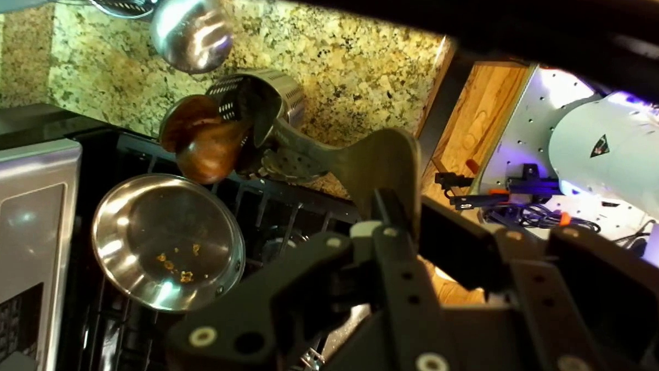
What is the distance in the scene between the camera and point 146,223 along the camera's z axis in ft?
2.562

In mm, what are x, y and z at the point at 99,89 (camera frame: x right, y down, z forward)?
(-421, -177, 743)

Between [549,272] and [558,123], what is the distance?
28.44 inches

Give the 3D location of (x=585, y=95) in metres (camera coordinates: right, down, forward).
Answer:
(0.445, -0.157, 0.696)

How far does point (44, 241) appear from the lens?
2.099 ft

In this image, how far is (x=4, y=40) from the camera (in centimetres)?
65.2

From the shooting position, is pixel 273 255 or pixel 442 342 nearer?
pixel 442 342

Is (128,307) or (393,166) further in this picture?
(128,307)

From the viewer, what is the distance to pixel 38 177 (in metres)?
0.591

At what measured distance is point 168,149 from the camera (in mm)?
498

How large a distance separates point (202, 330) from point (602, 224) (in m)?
0.856

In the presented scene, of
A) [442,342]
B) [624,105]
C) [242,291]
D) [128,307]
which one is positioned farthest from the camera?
[128,307]

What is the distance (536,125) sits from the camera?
0.717 m

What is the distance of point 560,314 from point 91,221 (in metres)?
0.833

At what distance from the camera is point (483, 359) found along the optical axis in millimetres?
81

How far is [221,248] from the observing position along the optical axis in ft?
2.559

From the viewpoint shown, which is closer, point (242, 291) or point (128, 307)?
point (242, 291)

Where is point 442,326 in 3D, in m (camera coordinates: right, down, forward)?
(0.022, 0.028, 0.079)

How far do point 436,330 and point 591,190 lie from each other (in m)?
0.678

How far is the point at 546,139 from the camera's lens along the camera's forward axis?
722 mm

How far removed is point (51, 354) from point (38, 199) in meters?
0.322

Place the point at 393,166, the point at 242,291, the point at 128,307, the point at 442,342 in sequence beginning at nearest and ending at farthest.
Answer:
the point at 442,342 → the point at 242,291 → the point at 393,166 → the point at 128,307

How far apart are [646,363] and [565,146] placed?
2.186 ft
